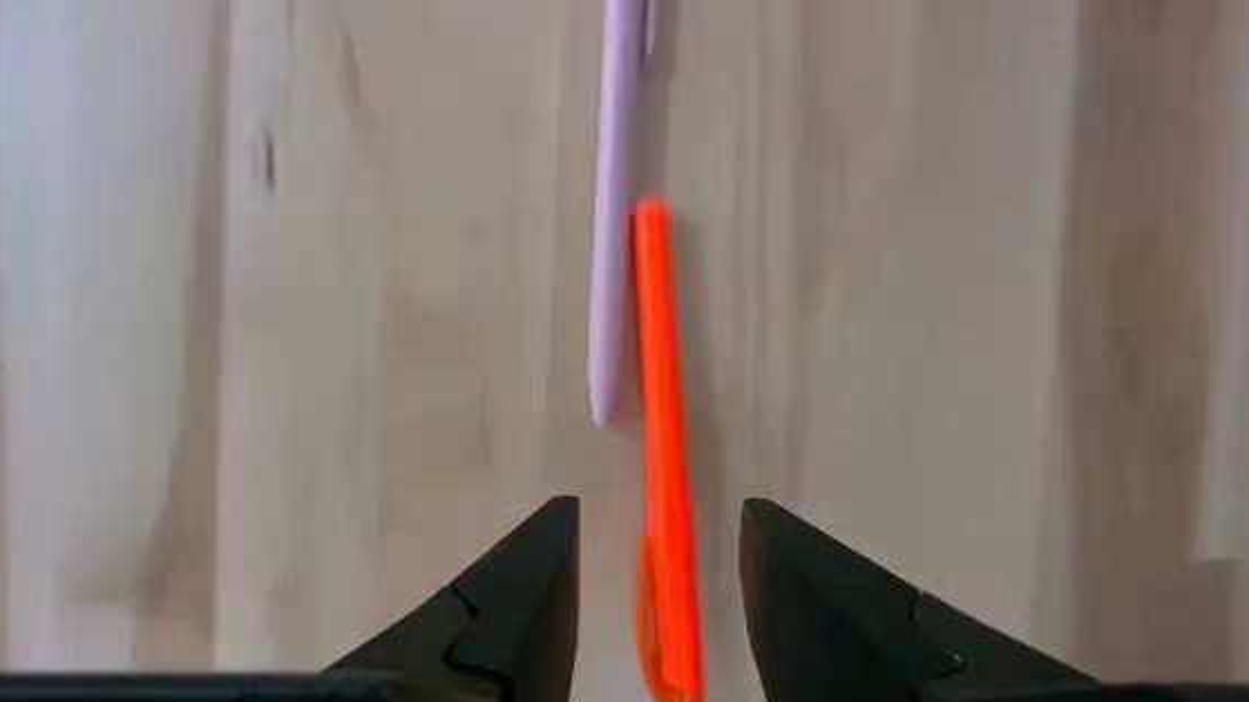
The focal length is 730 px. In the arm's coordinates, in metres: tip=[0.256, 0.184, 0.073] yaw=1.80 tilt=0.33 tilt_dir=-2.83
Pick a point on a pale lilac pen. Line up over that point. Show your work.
Pale lilac pen: at (628, 43)
Going straight down, the gripper lands at: (656, 480)
Offset right in the image ≈ -0.006 m
Offset up in the image ≈ 0.107 m
Image right, in the arm's axes = (cos(yaw), sin(yaw)) = (cos(1.80), sin(1.80)) = (-0.227, 0.974)
Image up, in the arm's axes = (-sin(yaw), cos(yaw)) = (-0.974, -0.227)
Move = offset right · image right + offset up · image up = -0.006 · (-0.227, 0.974) + 0.107 · (-0.974, -0.227) = (-0.103, -0.030) m
New position = tip + move = (0.256, 0.184) + (-0.103, -0.030) = (0.153, 0.154) m
Distance to move = √((-0.103)² + (-0.030)²) = 0.107 m
Lined up already (within 0.02 m)? 0.107 ≥ 0.02, so no
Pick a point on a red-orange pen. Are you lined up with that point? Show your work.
Red-orange pen: at (669, 595)
Going straight down, the gripper lands at: (656, 480)
Offset right in the image ≈ 0.004 m
Offset up in the image ≈ -0.029 m
Image right, in the arm's axes = (cos(yaw), sin(yaw)) = (cos(1.80), sin(1.80)) = (-0.227, 0.974)
Image up, in the arm's axes = (-sin(yaw), cos(yaw)) = (-0.974, -0.227)
Move = offset right · image right + offset up · image up = 0.004 · (-0.227, 0.974) + (-0.029) · (-0.974, -0.227) = (0.027, 0.010) m
New position = tip + move = (0.256, 0.184) + (0.027, 0.010) = (0.283, 0.194) m
Distance to move = √(0.027² + 0.010²) = 0.029 m
Lined up (within 0.02 m)? 0.029 ≥ 0.02, so no
